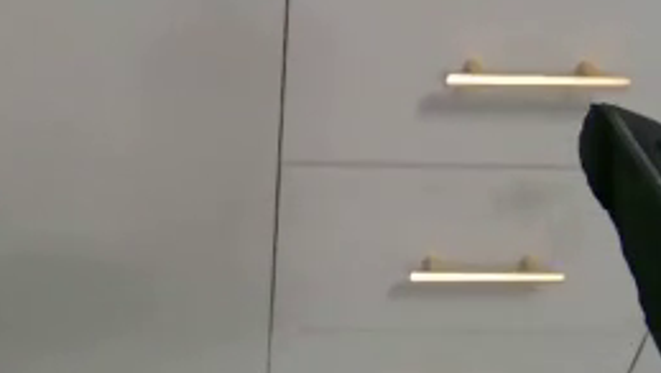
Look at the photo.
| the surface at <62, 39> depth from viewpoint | 62.0 centimetres |
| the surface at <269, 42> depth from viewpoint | 63.6 centimetres |
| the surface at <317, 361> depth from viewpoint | 88.9 centimetres |
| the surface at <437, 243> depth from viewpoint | 79.0 centimetres |
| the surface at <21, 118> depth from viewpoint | 66.8 centimetres |
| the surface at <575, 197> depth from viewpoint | 77.0 centimetres |
